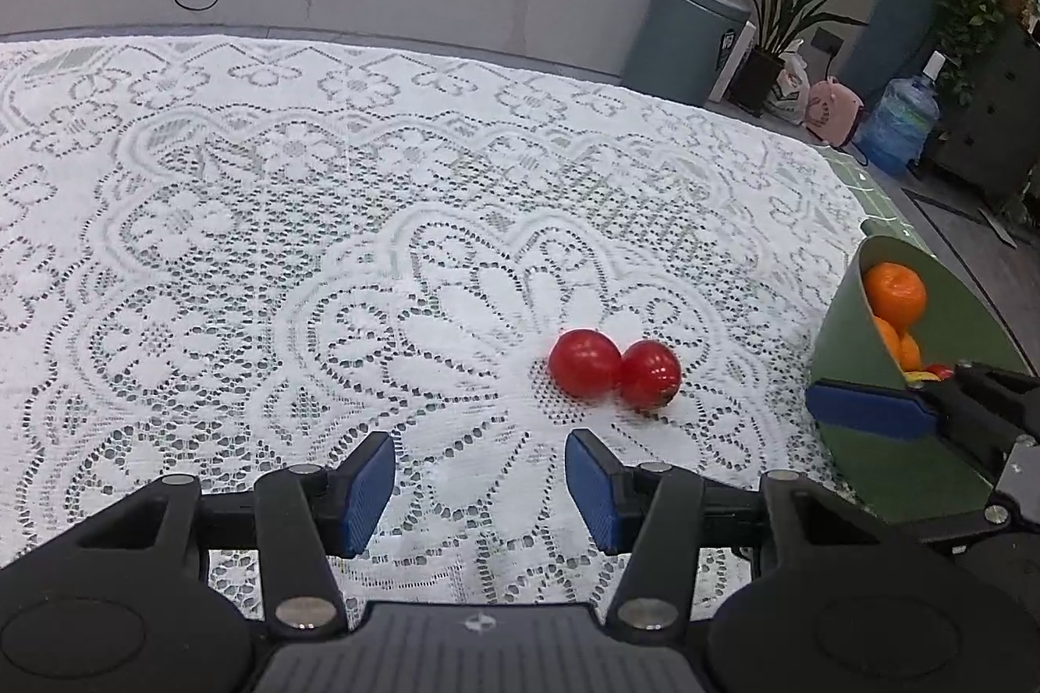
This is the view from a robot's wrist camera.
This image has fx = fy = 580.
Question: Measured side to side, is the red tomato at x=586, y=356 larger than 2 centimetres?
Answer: Yes.

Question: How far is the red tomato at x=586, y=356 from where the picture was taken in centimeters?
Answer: 24.9 centimetres.

